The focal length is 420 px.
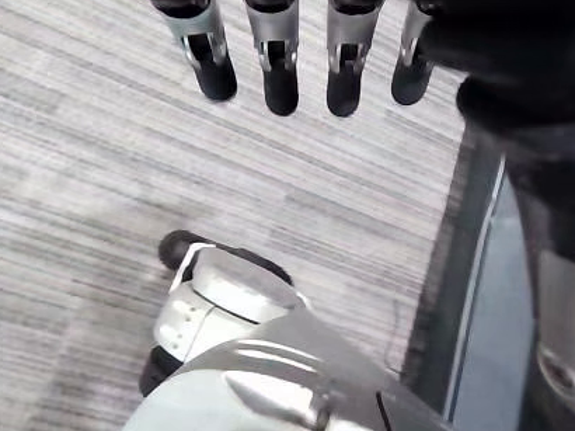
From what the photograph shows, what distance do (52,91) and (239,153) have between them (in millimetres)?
242

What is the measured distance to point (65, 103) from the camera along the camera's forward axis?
57.7 cm

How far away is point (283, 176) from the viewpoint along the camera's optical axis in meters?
0.637

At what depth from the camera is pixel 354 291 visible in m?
0.644

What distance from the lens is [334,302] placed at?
63.4 cm

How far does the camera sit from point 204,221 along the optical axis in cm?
60.1

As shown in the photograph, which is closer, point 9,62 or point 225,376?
point 225,376

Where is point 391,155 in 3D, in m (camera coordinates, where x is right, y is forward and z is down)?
(0.172, 0.687, -0.099)

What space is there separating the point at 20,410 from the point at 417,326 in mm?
527

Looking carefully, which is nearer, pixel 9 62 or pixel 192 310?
pixel 192 310

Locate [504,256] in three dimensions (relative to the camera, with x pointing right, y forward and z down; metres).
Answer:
(0.295, 0.559, 0.055)

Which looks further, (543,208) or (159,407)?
(159,407)

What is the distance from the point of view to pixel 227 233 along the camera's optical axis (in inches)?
23.93

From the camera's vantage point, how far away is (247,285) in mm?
320

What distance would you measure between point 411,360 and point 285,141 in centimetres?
38.6

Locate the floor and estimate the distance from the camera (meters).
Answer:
(10,141), 0.559 meters

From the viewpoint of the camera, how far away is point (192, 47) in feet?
0.468

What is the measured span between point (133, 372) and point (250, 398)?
0.475 m
